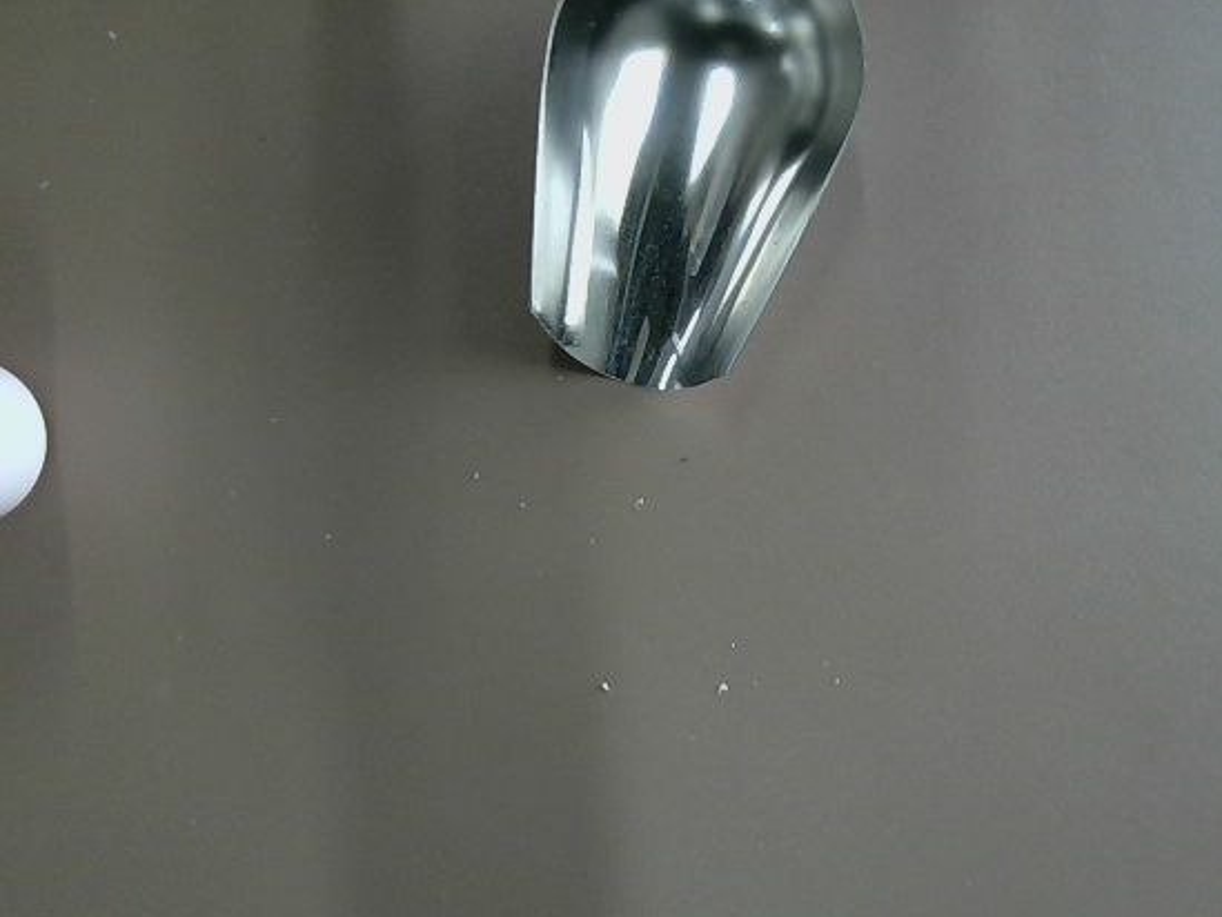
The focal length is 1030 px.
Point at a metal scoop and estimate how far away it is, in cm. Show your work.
Location: (688, 159)
Edges: (536, 131), (843, 145)
Span in pixels = √((843 - 536)² + (145 - 131)²) = 307 px
Actual span ≈ 9.4 cm
Distance = focal length · actual span / span in pixels = 1030 · 9.4 / 307 = 31.5 cm
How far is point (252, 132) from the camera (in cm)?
35.4
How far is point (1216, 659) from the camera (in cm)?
34.1
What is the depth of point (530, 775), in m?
0.345
